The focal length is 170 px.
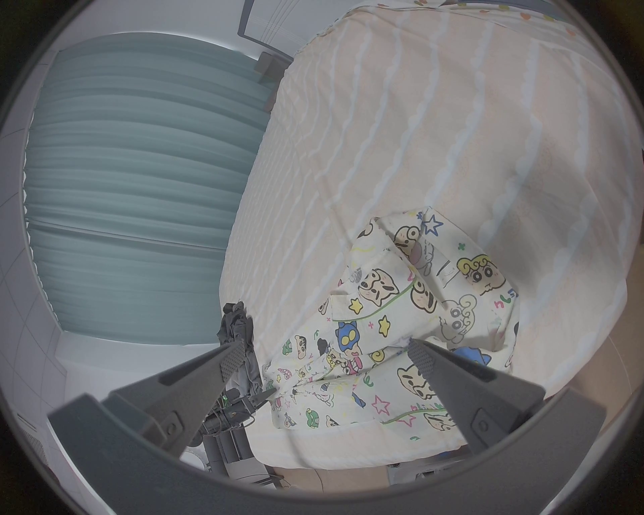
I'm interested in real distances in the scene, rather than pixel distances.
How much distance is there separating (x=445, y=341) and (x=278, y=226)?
489mm

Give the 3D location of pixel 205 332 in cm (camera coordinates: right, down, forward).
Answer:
(-164.1, 105.0, 207.5)

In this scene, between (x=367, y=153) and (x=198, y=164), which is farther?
(x=198, y=164)

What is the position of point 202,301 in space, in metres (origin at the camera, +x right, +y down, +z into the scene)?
(-1.443, 0.531, 1.817)

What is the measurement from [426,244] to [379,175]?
0.423ft

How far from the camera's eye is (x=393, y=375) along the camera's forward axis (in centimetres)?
15.4

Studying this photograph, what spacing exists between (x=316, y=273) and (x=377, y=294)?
17.0 centimetres

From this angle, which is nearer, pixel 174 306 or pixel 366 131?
pixel 366 131

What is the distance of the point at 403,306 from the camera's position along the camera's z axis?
167mm

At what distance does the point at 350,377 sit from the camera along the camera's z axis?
8.53 inches

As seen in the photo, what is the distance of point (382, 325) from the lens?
0.188 metres

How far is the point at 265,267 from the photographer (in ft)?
1.864

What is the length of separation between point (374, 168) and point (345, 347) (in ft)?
0.883

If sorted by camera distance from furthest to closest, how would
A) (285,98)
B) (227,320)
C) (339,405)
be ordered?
1. (227,320)
2. (285,98)
3. (339,405)

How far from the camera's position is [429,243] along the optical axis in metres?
0.182

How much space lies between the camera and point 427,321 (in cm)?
15.8

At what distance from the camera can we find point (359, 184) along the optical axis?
275mm

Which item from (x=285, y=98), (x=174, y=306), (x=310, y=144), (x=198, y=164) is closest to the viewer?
(x=310, y=144)

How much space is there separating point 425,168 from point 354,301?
196mm

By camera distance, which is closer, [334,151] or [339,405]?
[339,405]

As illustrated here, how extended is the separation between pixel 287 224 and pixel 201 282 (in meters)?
1.776

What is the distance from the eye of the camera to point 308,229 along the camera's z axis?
1.255 ft

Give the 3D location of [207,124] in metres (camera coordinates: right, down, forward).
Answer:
(-0.880, -1.022, 0.977)
